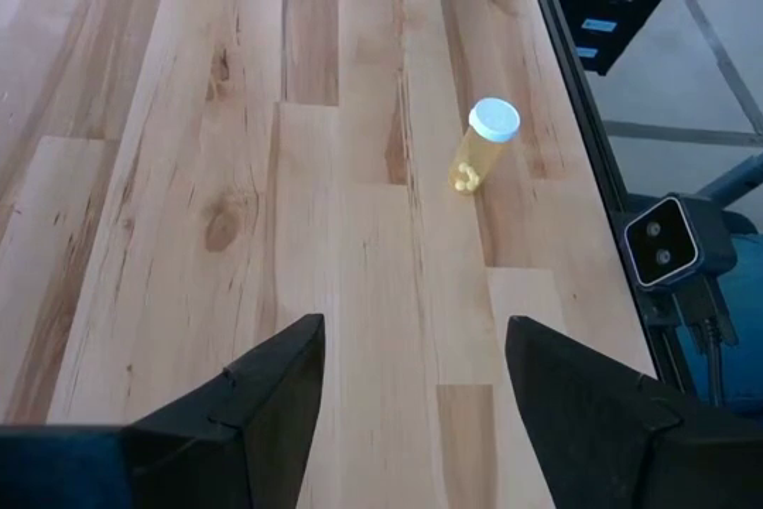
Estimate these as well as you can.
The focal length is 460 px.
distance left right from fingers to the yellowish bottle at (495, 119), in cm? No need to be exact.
right 5
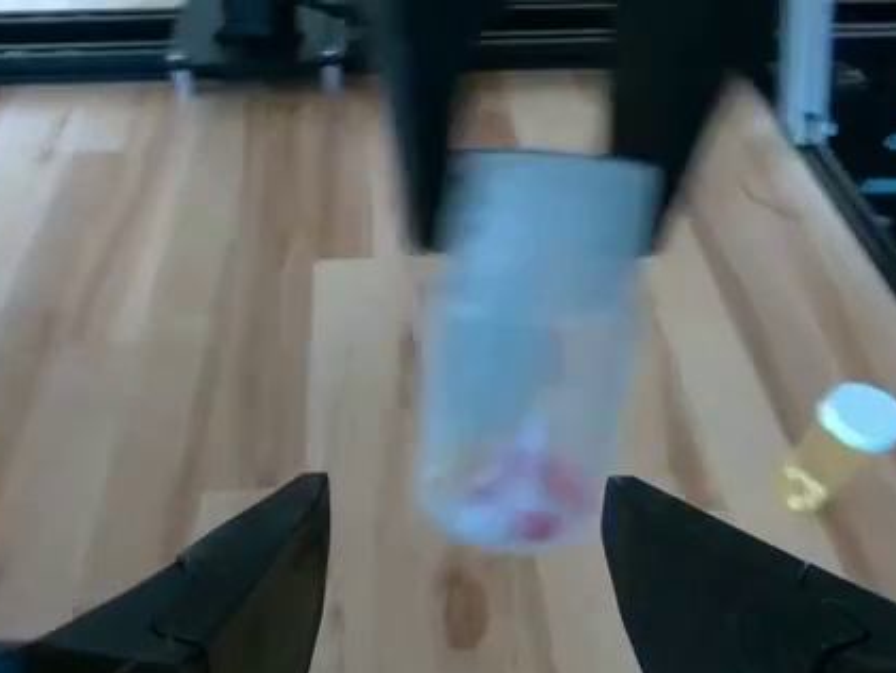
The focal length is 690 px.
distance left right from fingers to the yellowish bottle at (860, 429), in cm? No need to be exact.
right 15
